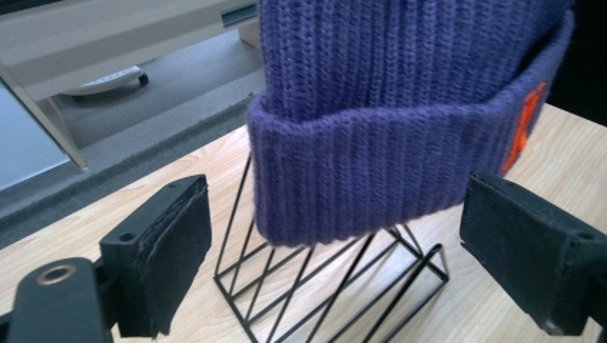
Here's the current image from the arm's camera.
Report the depth value at pixel (55,82). [centimeters] Return JSON.
Answer:
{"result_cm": 107.9}
Report the depth value at pixel (155,89). [centimeters] Return JSON.
Answer:
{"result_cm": 165.8}
What's the depth of pixel (457,325) in this frame? [centimeters] Return JSON.
Answer:
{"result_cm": 29.3}
Tell me the distance from the camera to pixel (214,83). [centimeters] Return JSON.
Answer:
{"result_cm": 167.2}
is the camera less than 90 cm away from pixel (129,130)
Return JSON.
Answer:
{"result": false}
farther from camera: pixel (433,320) than pixel (78,282)? Return JSON.
Answer:
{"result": true}
